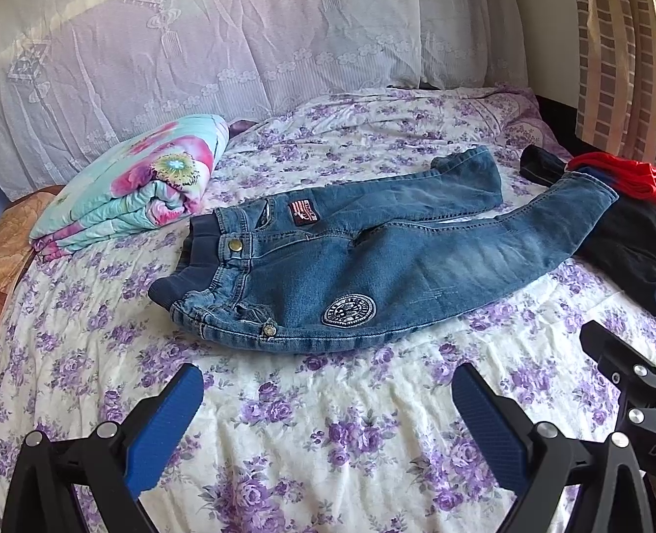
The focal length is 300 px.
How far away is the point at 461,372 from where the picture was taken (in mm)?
101

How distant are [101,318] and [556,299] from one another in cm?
56.0

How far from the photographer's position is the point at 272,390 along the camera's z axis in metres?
0.240

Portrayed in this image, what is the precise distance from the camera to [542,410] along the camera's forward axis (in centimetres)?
18.0

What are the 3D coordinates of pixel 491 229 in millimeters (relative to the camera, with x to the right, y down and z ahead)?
(231, -55, 384)

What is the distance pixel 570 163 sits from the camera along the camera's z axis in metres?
0.445

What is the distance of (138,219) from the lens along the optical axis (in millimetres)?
455

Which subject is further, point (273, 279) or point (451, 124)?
point (451, 124)

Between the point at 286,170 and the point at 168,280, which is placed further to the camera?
the point at 286,170

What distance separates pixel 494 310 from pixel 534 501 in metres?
0.270

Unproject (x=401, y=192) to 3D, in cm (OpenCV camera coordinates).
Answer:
(12.1, -12.4, 48.1)

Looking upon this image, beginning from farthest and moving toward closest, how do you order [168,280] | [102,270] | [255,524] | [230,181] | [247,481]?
[230,181]
[102,270]
[168,280]
[247,481]
[255,524]

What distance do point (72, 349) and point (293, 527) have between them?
1.090 ft

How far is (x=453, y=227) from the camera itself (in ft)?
1.277

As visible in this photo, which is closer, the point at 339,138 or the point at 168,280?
the point at 168,280

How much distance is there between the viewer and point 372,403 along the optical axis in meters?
0.220

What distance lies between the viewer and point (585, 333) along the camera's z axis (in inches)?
4.37

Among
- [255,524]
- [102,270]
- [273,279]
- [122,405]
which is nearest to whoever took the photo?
[255,524]

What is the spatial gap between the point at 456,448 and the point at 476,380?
13.2cm

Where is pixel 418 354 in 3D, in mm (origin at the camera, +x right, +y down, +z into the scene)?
(79, 76, 248)

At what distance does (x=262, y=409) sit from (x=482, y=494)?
0.605 feet

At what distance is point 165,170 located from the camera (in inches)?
17.36

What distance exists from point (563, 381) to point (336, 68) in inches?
33.22
